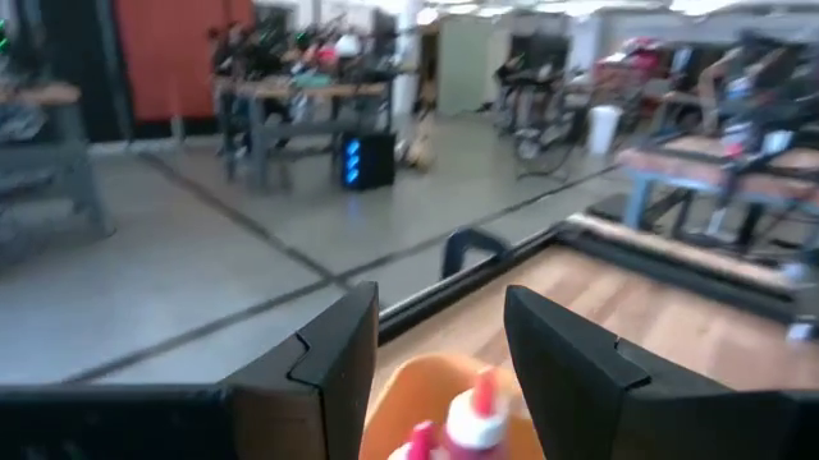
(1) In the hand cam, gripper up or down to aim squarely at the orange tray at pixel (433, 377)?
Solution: down
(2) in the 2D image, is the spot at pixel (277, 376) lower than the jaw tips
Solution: yes
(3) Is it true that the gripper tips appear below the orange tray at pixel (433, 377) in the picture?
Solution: no
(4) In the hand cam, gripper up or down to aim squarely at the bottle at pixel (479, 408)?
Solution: down
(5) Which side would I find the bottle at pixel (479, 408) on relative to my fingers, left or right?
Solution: right
